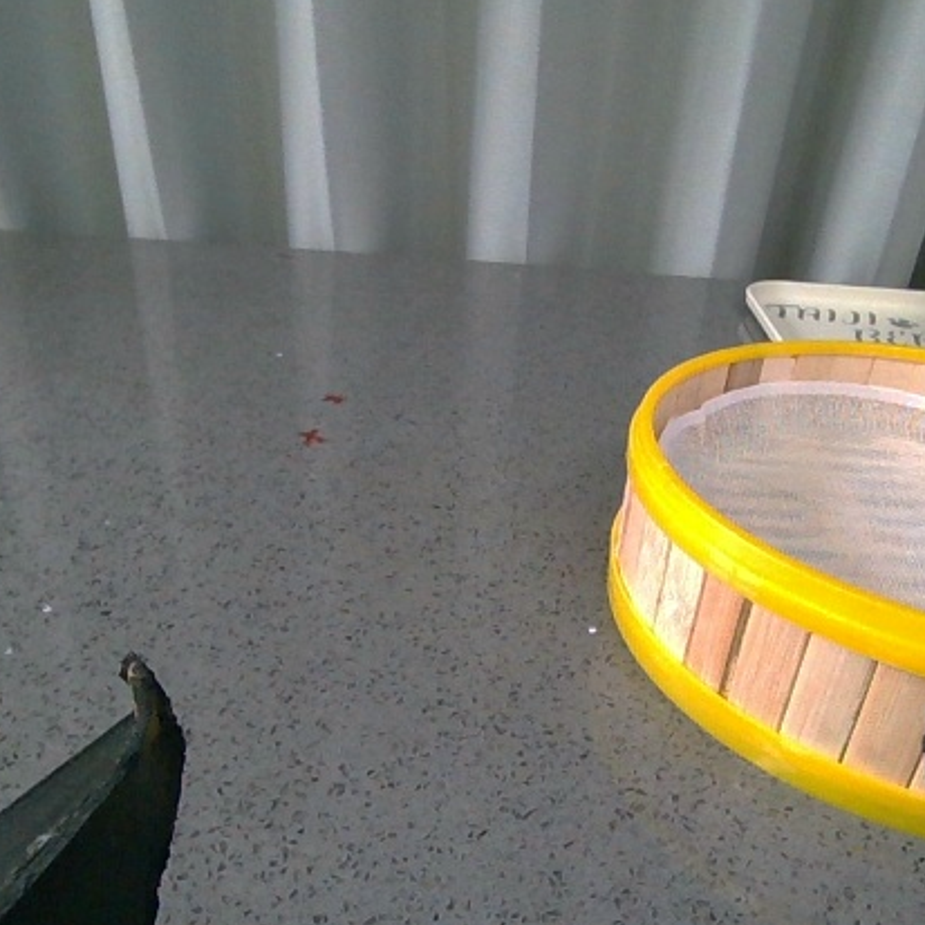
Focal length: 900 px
Estimate the left/right move needed to align the gripper with the yellow-rimmed steamer basket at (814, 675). Answer in mm. Roughly is fine. 84 mm right
Forward distance along the gripper's axis, fingertips to the yellow-rimmed steamer basket (mm)? Roughly is fine. 111 mm
